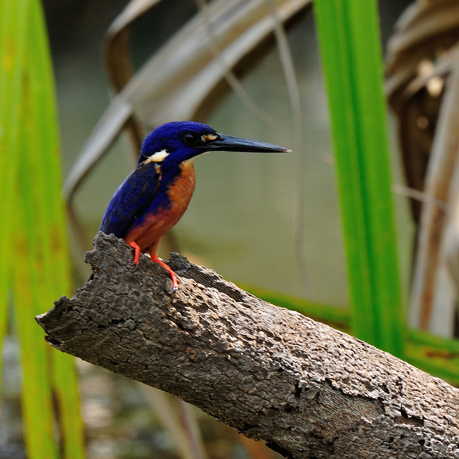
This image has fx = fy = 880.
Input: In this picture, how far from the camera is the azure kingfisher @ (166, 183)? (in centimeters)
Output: 45.7 cm
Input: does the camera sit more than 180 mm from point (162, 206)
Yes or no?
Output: yes
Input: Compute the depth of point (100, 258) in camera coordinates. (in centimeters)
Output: 39.1 cm
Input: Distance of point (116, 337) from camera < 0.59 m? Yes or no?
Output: yes
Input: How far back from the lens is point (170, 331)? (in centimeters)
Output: 40.0 cm
